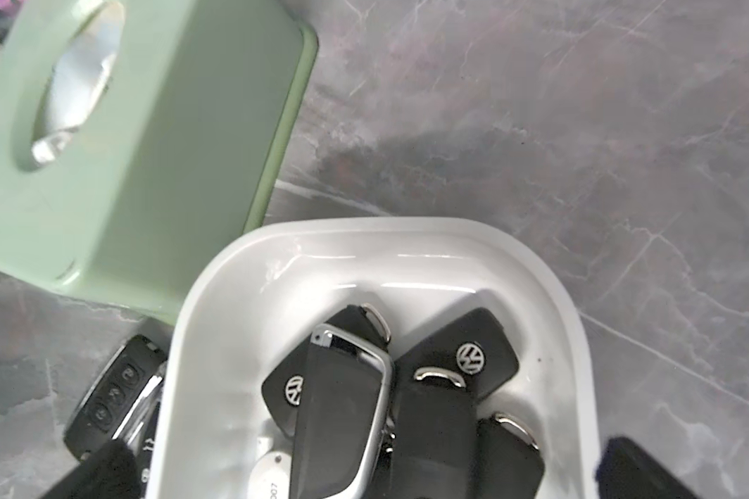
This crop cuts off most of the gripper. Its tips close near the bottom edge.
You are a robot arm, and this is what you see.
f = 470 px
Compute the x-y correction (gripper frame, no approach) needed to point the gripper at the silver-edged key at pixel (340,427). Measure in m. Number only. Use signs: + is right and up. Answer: -0.006, -0.088
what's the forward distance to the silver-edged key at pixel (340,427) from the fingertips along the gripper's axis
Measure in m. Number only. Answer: 0.080
